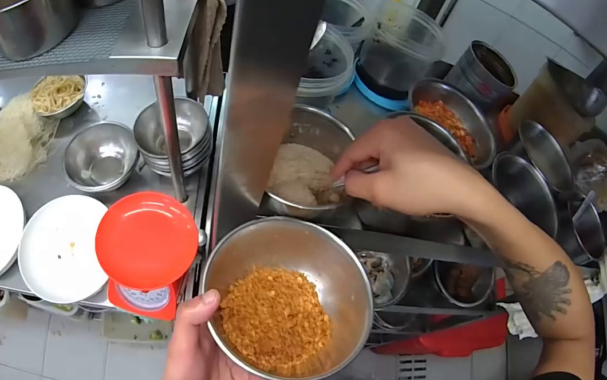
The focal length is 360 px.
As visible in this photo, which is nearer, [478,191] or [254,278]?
[478,191]

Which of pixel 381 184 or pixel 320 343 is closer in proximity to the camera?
pixel 381 184

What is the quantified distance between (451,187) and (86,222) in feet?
2.21

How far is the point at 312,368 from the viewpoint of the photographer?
1.003 feet

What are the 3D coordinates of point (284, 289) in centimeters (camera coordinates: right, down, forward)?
(-1.7, 9.3, 32.1)

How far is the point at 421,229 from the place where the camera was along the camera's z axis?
0.42 meters

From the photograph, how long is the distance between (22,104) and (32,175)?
187 millimetres

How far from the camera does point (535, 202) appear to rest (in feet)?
1.50

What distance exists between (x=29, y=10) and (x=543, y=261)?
24.19 inches

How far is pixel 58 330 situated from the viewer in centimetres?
115.3

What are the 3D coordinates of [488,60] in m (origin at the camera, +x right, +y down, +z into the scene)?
(0.333, -0.233, 0.535)

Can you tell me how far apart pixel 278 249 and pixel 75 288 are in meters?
0.47

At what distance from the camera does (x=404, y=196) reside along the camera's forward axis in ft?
0.88

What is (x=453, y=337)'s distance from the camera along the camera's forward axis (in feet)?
3.48

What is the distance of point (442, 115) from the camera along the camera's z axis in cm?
52.1

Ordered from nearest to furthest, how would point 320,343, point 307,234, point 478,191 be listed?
point 478,191 → point 320,343 → point 307,234

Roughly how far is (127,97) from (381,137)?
2.613 ft

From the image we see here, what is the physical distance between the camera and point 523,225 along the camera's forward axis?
0.26m

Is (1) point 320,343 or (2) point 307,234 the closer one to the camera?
(1) point 320,343

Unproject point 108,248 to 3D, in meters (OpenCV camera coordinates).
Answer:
(-0.297, 0.085, 0.478)

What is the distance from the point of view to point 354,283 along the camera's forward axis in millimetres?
330

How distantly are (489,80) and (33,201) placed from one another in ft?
3.10

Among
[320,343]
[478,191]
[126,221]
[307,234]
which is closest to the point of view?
[478,191]
